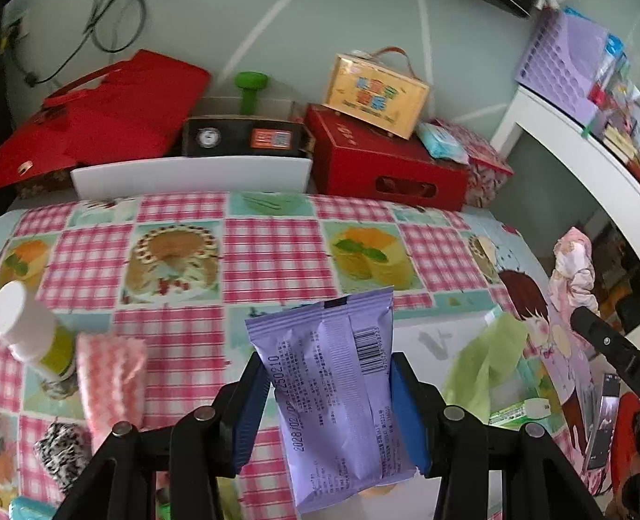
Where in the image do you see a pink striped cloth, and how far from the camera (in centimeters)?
[113,380], 16.8 centimeters

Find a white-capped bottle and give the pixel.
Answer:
(28, 334)

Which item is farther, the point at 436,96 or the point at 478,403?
the point at 436,96

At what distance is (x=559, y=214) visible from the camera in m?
1.06

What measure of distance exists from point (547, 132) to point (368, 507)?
0.81 meters

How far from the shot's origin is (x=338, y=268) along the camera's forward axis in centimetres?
32.8

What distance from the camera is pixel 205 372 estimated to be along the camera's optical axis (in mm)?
220

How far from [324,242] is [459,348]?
0.20 metres

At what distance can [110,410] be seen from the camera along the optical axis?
0.15m

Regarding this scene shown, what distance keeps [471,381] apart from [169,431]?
28.5cm

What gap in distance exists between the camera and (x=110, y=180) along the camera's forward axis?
1.128 ft

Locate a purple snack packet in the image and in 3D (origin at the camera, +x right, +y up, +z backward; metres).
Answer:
[340, 394], at (0.008, -0.051, -0.101)

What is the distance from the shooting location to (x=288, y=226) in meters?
0.35

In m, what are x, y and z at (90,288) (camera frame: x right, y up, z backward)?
(-0.251, -0.024, -0.238)

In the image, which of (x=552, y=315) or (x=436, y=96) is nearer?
(x=552, y=315)

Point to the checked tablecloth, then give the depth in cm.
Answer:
(261,259), 31.3 cm

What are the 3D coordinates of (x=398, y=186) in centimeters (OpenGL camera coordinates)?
(14.7, 14.1, -51.8)

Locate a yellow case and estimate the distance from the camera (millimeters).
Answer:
(374, 91), 495 millimeters

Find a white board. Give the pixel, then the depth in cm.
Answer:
(191,175), 37.9 cm

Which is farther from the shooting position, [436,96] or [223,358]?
[436,96]

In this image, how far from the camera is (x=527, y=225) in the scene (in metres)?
1.10

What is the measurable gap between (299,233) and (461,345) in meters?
0.24

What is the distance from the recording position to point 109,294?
242mm
